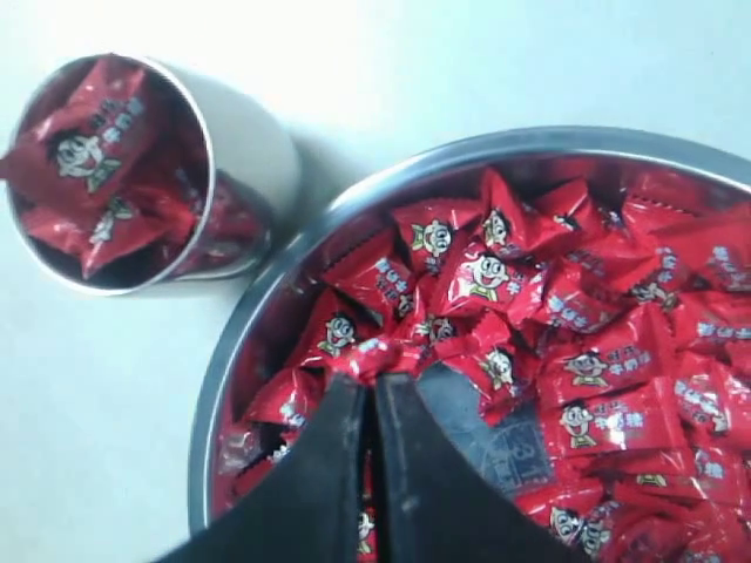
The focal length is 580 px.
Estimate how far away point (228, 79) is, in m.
0.228
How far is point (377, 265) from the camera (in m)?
0.195
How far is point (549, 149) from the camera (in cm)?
16.4
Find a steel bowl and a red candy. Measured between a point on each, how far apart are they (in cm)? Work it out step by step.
Steel bowl: pixel (541, 157), depth ≈ 16.6 cm
Red candy: pixel (616, 358), depth ≈ 18.0 cm
Gap across the image ≈ 6.5 cm
Depth gap = 18.0 - 16.6 = 1.4 cm
Total distance = sqrt(gap across the image^2 + depth gap^2) = sqrt(6.5^2 + 1.4^2) = 6.6 cm
